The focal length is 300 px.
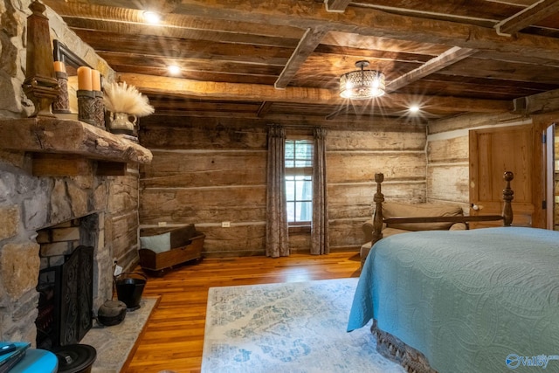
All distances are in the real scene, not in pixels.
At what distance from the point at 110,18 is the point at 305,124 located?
3.52 meters

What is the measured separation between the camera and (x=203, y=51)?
7.88 ft

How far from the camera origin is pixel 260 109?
4297mm

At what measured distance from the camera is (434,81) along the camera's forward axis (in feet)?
10.5

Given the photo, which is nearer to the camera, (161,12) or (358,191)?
(161,12)

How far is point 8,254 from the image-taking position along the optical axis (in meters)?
1.33

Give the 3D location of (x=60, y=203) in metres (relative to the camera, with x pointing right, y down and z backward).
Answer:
(-1.29, 0.10, -1.78)

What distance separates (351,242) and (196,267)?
2.67 meters

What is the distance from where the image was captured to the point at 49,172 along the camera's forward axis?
1.52m

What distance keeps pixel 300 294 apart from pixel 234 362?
131 cm

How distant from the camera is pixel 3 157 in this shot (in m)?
1.30

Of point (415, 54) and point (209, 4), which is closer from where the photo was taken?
point (209, 4)

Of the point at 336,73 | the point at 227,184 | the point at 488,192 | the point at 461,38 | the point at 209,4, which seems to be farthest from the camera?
the point at 227,184

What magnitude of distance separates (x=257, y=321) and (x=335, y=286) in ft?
3.89

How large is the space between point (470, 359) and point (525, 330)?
297 millimetres

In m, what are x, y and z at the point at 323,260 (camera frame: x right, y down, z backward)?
(0.68, 1.14, -4.67)

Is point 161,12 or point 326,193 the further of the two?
point 326,193

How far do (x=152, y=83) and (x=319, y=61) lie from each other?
160 centimetres

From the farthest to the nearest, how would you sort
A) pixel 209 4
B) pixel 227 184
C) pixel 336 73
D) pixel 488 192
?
pixel 227 184
pixel 488 192
pixel 336 73
pixel 209 4

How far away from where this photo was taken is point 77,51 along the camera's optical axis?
82.4 inches

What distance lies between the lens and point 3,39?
1326 millimetres

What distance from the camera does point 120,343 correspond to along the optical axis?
2.13 meters

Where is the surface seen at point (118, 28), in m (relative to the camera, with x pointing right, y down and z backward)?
(-1.07, -1.05, -2.01)
